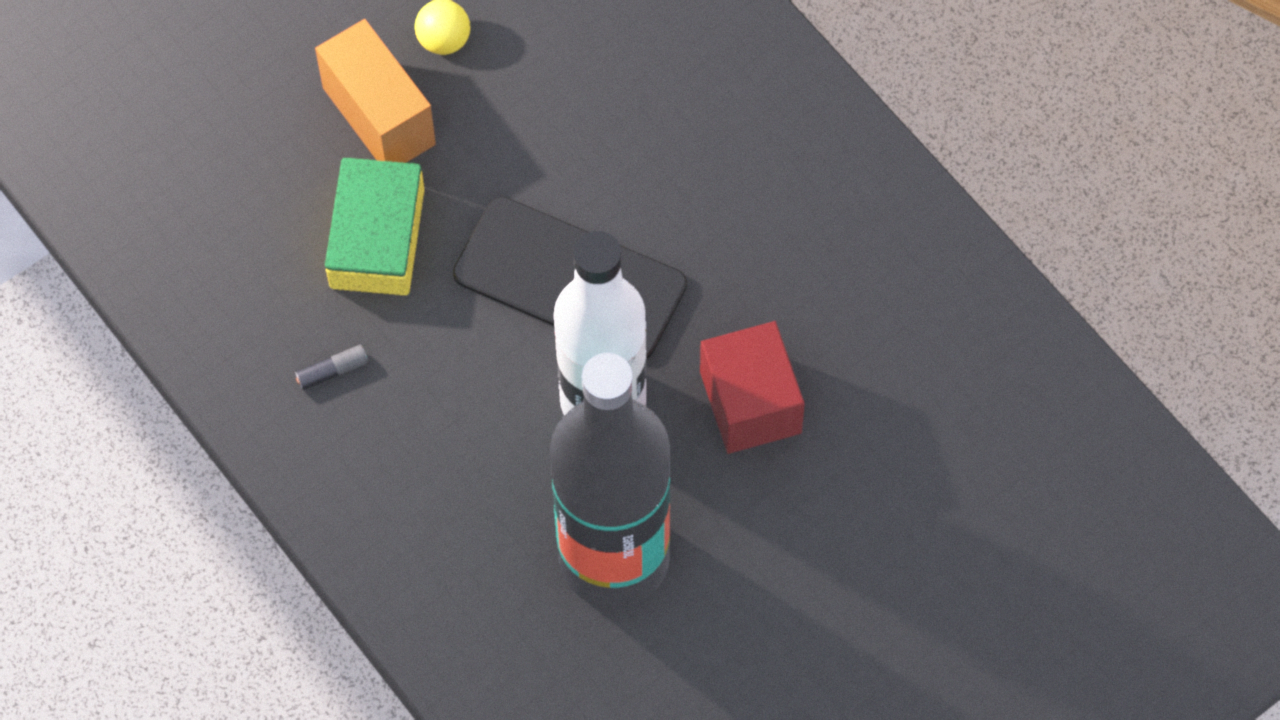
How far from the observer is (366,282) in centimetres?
229.0

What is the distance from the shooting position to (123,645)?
2.976 metres

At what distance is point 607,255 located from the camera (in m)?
2.060

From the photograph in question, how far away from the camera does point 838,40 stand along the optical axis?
3.235m

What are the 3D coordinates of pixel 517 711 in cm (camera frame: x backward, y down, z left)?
(-217.6, 23.6, 8.2)

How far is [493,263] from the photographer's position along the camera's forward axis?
2.306 meters

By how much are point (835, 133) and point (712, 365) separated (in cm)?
23.5

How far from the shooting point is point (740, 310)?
2.299 metres

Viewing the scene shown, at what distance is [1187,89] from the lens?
10.530 ft

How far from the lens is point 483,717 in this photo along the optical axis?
85.61 inches

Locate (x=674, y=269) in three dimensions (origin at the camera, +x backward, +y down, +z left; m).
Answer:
(-2.303, -0.064, -0.024)

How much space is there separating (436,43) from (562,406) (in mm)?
296

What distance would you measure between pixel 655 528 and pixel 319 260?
36.6 centimetres

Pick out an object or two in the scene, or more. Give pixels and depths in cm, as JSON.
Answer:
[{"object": "phone", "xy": [540, 265], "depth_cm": 230.5}, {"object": "ball", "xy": [442, 27], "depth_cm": 235.3}]

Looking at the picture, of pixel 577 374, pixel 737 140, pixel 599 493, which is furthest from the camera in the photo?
pixel 737 140

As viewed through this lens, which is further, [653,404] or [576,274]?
[653,404]

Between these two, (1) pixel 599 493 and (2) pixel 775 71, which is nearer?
(1) pixel 599 493

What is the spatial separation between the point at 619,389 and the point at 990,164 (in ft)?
4.262
